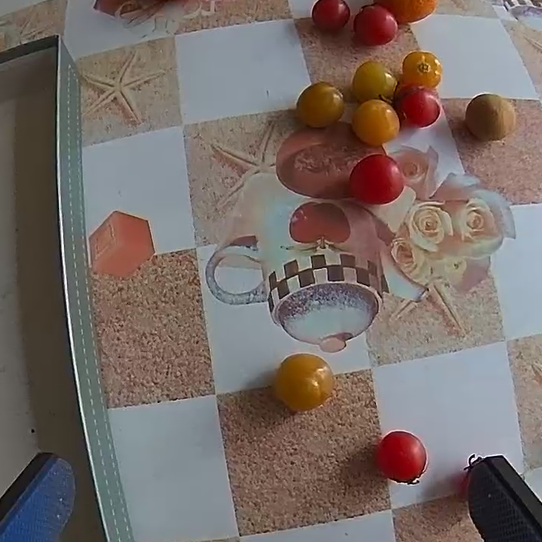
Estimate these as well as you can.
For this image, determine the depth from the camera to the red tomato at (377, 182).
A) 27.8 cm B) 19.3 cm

B

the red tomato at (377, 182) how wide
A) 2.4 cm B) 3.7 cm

A

